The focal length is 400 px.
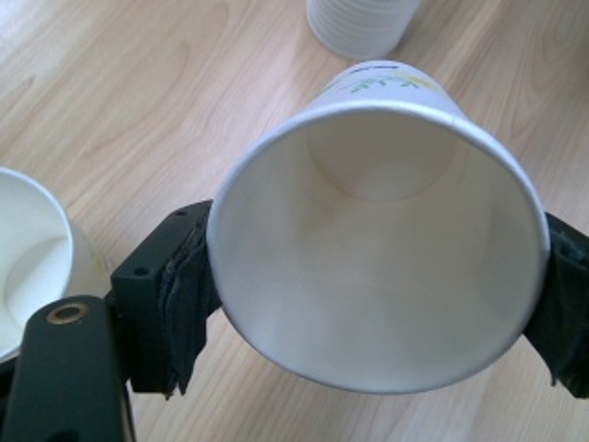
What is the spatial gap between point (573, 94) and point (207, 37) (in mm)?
272

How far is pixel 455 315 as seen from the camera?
92 mm

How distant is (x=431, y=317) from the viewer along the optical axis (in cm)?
9.5

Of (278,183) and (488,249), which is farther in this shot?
(278,183)

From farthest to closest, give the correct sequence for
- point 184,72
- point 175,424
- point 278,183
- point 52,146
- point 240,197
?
point 184,72 → point 52,146 → point 175,424 → point 278,183 → point 240,197

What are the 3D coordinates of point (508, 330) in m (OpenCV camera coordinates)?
(0.044, 0.023, 0.080)

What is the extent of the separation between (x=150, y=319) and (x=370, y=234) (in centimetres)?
8.0

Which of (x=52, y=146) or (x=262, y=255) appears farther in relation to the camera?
(x=52, y=146)

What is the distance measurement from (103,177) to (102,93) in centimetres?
5.7

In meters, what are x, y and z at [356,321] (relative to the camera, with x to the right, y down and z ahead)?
(0.016, 0.025, 0.100)

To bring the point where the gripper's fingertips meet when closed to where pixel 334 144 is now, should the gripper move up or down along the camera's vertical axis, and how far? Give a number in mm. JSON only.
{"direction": "up", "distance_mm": 33}

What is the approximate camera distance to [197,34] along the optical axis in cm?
27.0

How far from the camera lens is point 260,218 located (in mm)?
101

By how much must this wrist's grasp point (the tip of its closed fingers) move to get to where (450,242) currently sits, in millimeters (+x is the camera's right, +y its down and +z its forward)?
(26, -1, -6)

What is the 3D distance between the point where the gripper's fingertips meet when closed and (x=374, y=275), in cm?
1.1

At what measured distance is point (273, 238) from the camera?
106 mm

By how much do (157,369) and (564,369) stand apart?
7.4 cm

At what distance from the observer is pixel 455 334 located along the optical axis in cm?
8.9

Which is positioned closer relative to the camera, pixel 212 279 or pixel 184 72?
pixel 212 279

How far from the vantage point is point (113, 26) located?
0.265 meters

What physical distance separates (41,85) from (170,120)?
80 mm

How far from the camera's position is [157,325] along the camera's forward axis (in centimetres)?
6.9

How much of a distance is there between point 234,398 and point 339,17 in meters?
0.233

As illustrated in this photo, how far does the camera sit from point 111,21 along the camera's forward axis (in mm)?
266

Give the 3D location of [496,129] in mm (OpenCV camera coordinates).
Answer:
(142, -64, 274)

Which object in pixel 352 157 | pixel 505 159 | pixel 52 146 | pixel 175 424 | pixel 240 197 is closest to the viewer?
pixel 505 159

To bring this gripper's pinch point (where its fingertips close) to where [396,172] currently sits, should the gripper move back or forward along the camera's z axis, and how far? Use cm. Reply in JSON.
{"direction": "forward", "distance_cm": 2.5}
